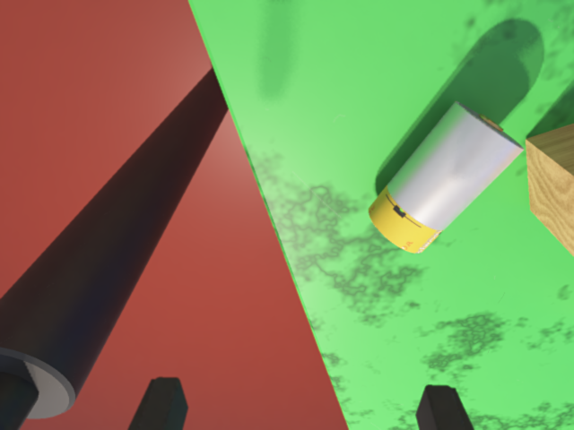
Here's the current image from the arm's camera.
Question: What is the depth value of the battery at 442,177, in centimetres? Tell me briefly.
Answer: From the viewpoint of this photo, the battery at 442,177 is 15.0 centimetres away.

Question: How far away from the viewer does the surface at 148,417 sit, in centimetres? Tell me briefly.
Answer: The distance from the camera to the surface at 148,417 is 10.1 centimetres.

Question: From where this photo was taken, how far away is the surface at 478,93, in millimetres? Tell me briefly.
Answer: The surface at 478,93 appears at a camera distance of 161 millimetres.

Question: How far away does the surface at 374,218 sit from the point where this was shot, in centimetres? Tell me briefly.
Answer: The depth of the surface at 374,218 is 17.2 centimetres.

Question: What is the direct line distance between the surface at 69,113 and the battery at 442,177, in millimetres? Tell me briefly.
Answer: As the crow flies, the surface at 69,113 to the battery at 442,177 is 1250 millimetres.

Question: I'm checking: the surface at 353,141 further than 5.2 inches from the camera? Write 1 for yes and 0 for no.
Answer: 1

